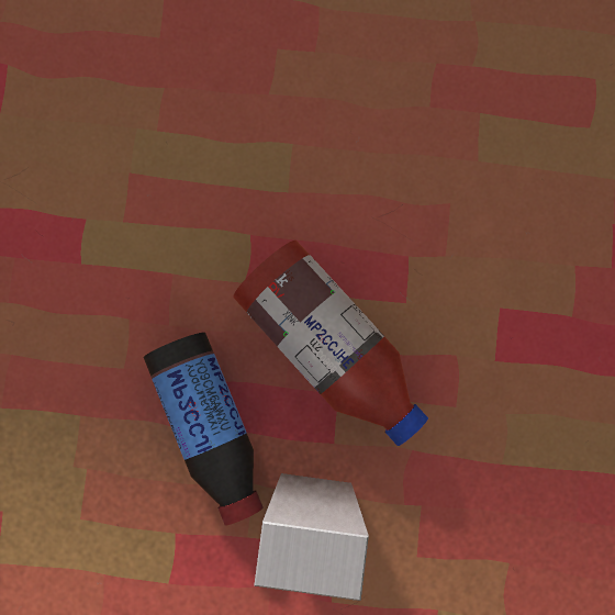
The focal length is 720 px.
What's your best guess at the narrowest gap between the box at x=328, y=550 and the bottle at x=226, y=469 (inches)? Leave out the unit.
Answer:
0.3
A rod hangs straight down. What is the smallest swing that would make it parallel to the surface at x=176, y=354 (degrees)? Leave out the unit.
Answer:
84
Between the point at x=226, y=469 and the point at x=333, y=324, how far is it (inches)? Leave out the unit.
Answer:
4.9
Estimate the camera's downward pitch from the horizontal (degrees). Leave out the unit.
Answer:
84
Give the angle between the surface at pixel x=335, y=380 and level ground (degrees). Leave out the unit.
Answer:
33
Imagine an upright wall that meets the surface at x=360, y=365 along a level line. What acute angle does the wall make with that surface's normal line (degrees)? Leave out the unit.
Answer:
5
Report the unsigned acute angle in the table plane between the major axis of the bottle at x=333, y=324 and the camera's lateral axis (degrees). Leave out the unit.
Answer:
48
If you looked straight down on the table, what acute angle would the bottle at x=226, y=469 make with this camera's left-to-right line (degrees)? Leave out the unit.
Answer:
67
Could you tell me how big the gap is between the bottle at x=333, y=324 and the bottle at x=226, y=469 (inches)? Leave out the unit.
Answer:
1.3
